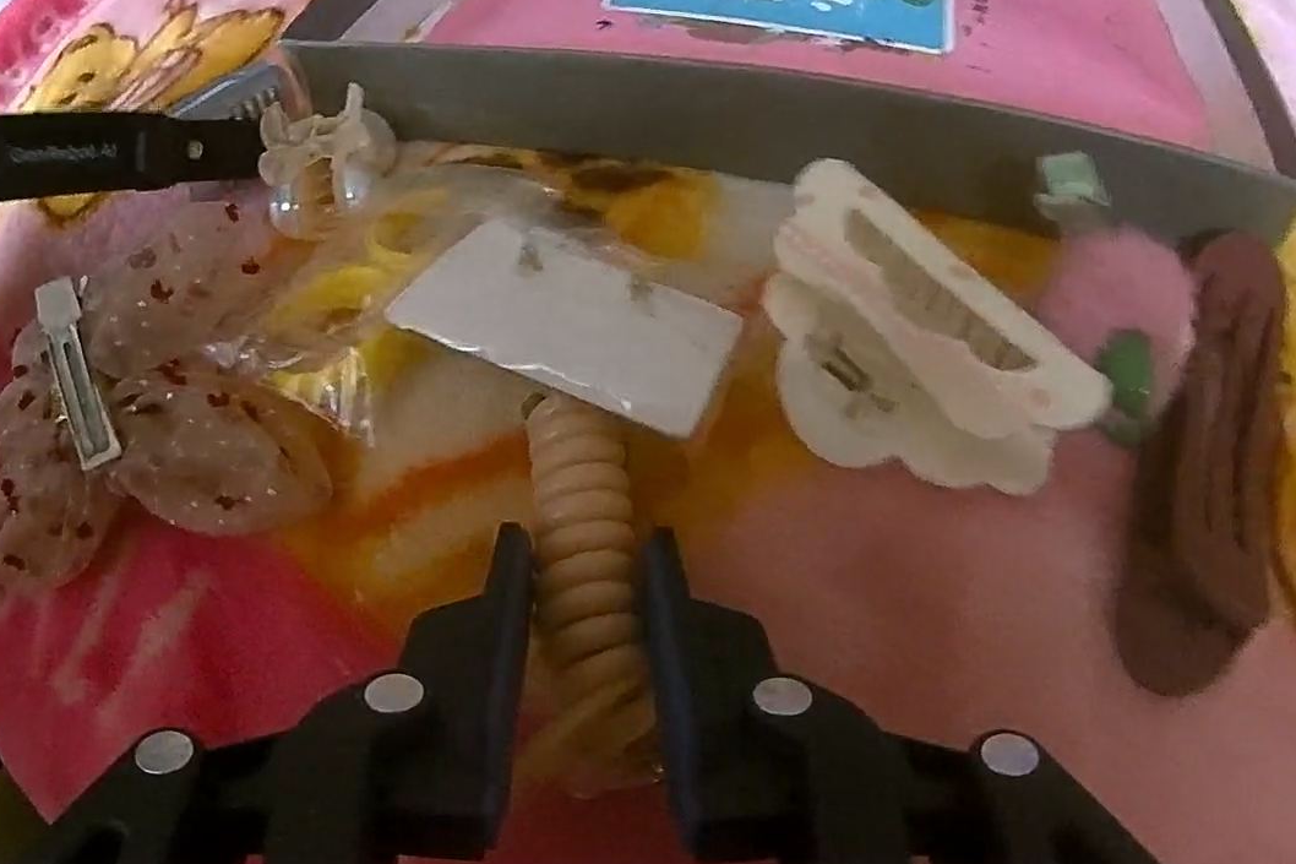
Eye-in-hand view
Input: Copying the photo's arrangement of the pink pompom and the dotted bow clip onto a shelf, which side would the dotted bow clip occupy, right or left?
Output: left
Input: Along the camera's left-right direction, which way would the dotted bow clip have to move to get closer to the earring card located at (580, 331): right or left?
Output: right
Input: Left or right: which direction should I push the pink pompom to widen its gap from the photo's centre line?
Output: right
